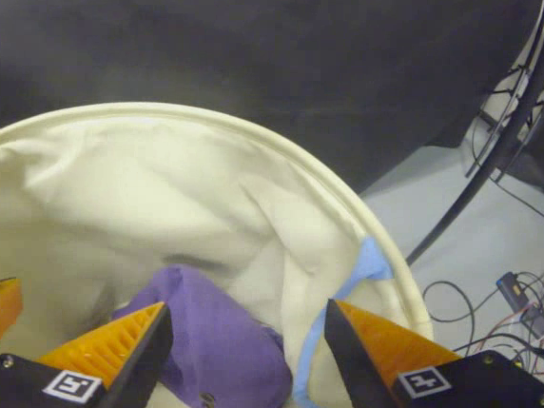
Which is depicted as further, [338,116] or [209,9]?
[338,116]

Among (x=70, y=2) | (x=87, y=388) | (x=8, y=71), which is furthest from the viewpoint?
(x=8, y=71)

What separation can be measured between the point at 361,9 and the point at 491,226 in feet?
2.55

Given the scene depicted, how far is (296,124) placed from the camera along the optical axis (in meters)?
0.48

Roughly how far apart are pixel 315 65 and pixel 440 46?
0.25m

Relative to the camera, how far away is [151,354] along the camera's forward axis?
0.11 metres

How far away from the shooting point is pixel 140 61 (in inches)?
12.86

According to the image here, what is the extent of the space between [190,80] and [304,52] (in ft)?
0.54

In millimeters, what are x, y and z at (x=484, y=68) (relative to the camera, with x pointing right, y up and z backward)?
(454, 305, -459)

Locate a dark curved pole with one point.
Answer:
(465, 201)

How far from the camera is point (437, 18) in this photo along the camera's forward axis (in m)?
0.35

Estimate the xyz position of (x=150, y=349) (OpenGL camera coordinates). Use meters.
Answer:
(-0.048, -0.069, -0.106)

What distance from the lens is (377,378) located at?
83 mm

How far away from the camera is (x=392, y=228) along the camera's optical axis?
0.75 m

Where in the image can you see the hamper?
(130, 109)

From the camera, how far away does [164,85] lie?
364mm

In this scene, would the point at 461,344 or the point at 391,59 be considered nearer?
the point at 391,59

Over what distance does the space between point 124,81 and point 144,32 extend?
3.24 inches

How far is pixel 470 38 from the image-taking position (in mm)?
393
